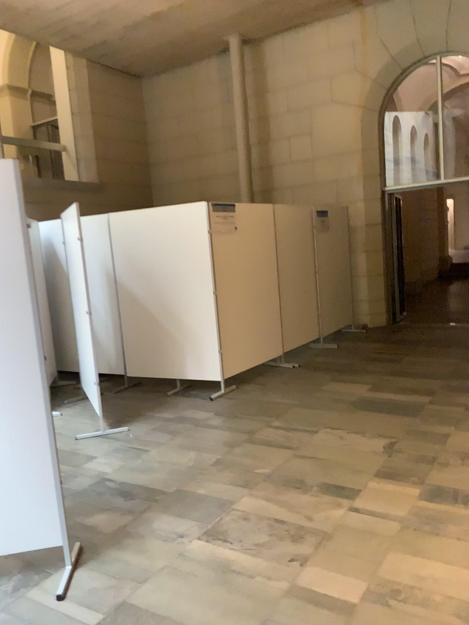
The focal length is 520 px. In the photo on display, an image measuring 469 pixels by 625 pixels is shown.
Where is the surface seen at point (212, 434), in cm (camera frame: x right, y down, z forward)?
(-18, 99, 414)

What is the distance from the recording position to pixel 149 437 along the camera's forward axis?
4195 millimetres

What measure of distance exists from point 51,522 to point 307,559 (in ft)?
4.02

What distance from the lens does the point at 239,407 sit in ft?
15.7

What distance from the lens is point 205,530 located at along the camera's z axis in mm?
2734

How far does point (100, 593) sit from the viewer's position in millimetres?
2301

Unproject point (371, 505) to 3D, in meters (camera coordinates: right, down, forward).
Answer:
(0.75, 1.07, 2.85)

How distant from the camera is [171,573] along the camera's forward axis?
2.39 meters

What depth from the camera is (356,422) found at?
4125 mm

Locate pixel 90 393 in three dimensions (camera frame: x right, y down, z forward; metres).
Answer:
(-1.19, 0.67, 4.25)

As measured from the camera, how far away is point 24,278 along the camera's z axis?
2330 millimetres

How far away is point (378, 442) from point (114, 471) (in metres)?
1.86

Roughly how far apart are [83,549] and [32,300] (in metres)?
1.30

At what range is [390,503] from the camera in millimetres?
2863

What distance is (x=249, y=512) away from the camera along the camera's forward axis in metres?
2.87

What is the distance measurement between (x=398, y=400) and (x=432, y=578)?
7.96 ft
